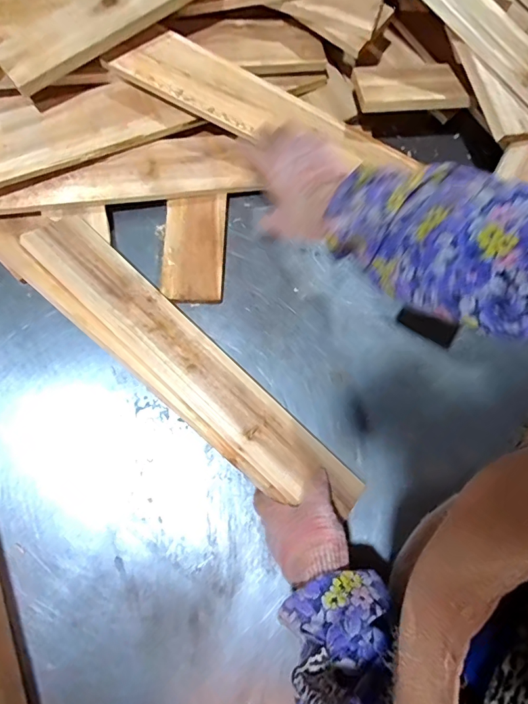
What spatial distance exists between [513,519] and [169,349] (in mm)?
384

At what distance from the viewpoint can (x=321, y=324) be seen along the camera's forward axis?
602mm

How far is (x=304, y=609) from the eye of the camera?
0.403 meters

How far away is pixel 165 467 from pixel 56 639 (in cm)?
21.2

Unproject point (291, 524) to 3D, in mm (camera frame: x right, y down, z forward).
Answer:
(28, 179, 458)

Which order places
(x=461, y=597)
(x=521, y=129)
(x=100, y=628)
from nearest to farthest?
(x=461, y=597)
(x=100, y=628)
(x=521, y=129)

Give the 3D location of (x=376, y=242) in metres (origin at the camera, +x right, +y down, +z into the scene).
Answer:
(0.115, -0.111, 0.451)

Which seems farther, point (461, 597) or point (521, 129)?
point (521, 129)

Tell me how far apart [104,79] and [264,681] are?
2.481ft

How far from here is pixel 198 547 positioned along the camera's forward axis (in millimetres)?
535

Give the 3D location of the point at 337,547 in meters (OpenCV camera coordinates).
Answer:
(0.072, 0.192, 0.434)

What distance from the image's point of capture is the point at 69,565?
0.510m

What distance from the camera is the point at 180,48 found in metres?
0.559

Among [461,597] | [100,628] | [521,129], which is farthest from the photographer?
[521,129]

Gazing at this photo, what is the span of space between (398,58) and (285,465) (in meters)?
0.626

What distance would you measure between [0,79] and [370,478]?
0.662m

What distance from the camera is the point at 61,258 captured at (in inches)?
20.32

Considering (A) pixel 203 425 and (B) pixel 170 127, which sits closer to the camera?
(A) pixel 203 425

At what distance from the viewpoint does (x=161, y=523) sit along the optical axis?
0.535m

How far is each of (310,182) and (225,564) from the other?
46.5 centimetres

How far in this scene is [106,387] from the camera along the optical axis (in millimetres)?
559

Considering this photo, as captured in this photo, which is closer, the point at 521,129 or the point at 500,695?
the point at 500,695

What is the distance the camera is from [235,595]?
0.526m
